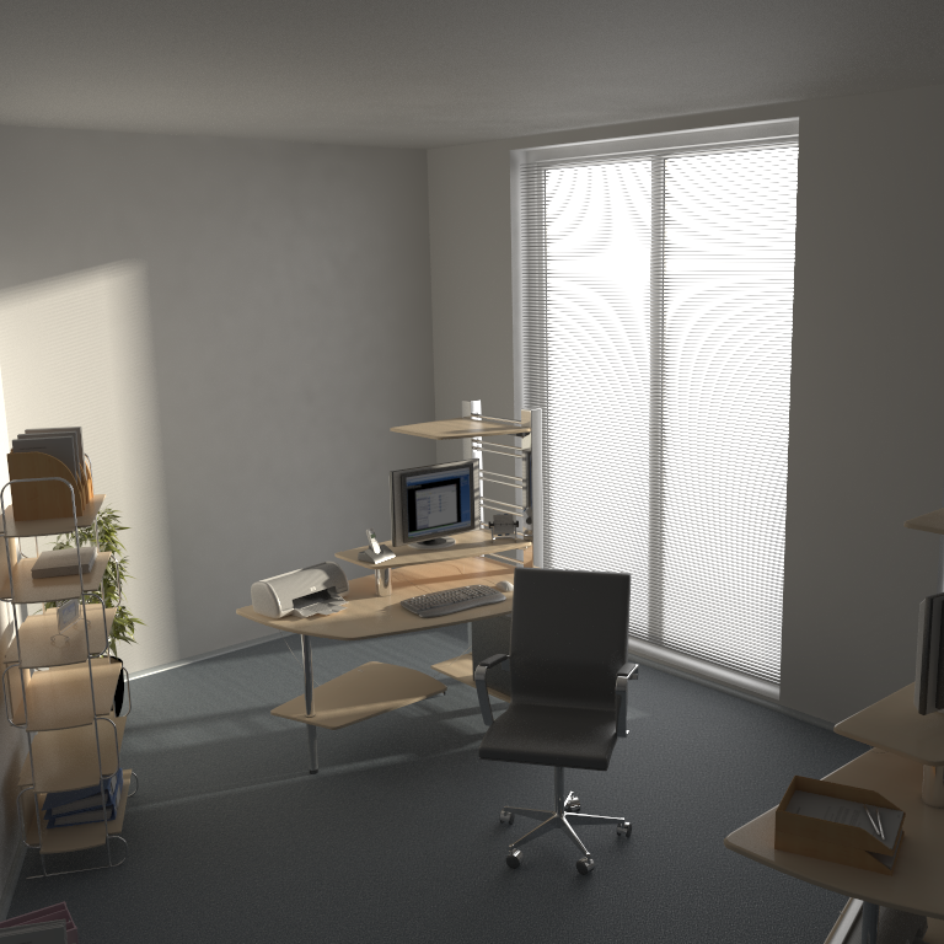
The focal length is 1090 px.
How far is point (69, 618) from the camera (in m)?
4.298
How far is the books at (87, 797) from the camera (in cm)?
448.9
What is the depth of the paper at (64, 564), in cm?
439.6
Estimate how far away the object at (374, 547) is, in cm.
527.6
